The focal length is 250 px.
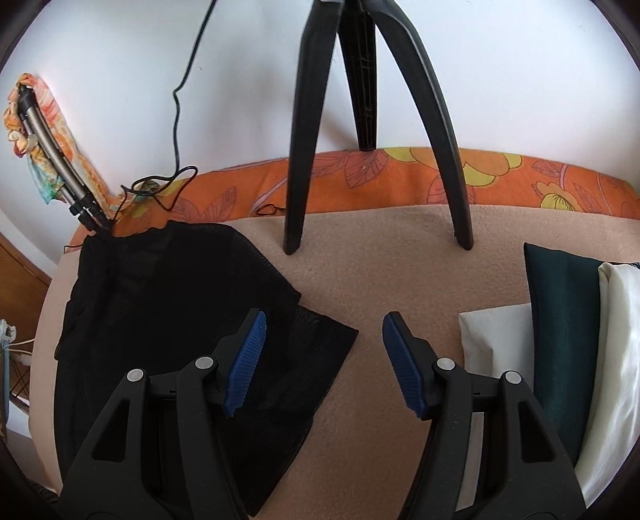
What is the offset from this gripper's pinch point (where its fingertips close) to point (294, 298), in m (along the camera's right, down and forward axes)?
(-0.017, -0.011, 0.015)

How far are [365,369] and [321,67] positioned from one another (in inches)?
5.91

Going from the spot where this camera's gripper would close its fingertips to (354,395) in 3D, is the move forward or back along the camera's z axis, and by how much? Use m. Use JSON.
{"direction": "back", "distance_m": 0.023}

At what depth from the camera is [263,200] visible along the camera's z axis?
0.738ft

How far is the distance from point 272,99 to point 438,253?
0.668 ft

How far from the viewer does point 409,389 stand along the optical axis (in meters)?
0.075

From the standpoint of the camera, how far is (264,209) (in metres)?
0.218

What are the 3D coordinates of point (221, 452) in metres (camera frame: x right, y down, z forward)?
(-0.024, 0.048, 0.042)

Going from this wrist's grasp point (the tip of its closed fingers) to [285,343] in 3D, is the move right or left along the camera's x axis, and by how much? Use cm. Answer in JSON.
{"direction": "left", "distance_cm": 2.1}

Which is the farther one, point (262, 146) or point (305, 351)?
point (262, 146)

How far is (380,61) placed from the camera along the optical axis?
15.4 centimetres

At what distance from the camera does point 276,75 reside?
0.181 metres

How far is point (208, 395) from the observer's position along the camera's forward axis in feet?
0.204

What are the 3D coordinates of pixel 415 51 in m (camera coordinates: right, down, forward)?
(0.039, -0.084, 0.071)

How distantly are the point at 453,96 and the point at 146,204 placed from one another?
15.85 inches

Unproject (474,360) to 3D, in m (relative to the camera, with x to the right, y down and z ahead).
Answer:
(0.075, 0.052, 0.096)

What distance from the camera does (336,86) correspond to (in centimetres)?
18.8

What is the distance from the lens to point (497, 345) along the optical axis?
0.298 feet

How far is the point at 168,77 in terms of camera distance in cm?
17.3

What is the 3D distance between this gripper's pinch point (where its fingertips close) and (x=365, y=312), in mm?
23

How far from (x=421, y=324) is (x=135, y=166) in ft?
1.331

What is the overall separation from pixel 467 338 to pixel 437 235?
6.8cm

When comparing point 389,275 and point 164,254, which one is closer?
point 389,275

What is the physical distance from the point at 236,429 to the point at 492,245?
0.613ft

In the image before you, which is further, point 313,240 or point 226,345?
point 313,240

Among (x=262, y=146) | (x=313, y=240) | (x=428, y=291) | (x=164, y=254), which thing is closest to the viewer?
(x=428, y=291)

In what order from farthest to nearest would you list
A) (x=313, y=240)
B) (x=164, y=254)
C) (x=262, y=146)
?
(x=262, y=146) > (x=164, y=254) > (x=313, y=240)
